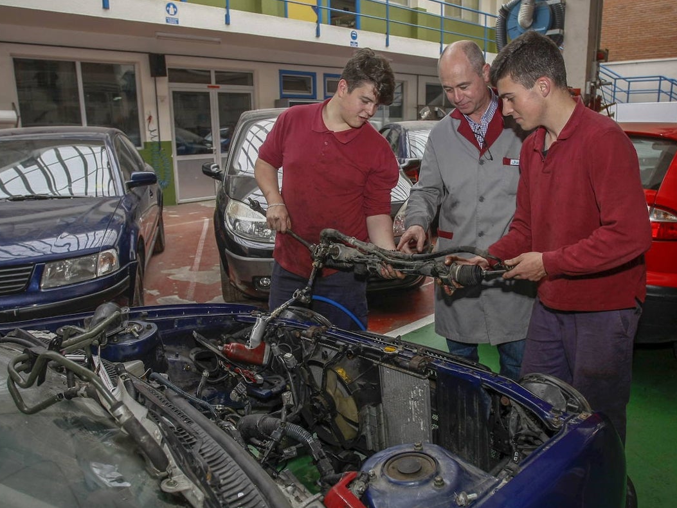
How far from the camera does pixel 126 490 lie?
113 cm

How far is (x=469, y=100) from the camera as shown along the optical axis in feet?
7.73

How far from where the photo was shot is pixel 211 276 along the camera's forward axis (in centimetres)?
588

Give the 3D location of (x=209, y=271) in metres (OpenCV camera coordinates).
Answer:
(-1.46, 0.19, 6.10)

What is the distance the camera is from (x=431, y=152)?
2621mm

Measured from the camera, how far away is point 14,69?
27.7 feet

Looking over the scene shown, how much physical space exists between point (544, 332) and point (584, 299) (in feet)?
0.84

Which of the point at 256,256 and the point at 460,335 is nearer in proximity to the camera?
the point at 460,335

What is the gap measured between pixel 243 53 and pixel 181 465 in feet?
35.8

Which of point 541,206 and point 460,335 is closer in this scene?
point 541,206

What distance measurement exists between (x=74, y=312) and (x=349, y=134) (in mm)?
2062

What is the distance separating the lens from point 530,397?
159 cm

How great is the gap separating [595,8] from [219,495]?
603cm

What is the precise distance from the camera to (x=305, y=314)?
7.52 feet

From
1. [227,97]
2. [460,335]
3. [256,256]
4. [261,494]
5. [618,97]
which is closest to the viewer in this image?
[261,494]

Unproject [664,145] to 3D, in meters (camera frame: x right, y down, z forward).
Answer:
(2.03, -0.68, 3.34)

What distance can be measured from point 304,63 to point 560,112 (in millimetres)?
11116

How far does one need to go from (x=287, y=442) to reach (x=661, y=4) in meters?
19.6

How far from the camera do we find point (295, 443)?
6.83ft

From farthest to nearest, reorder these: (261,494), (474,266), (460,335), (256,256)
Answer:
1. (256,256)
2. (460,335)
3. (474,266)
4. (261,494)

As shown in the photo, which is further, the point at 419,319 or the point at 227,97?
the point at 227,97

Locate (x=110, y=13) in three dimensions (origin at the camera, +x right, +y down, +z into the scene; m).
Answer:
(-3.36, -3.55, 7.85)

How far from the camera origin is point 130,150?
5.49 meters
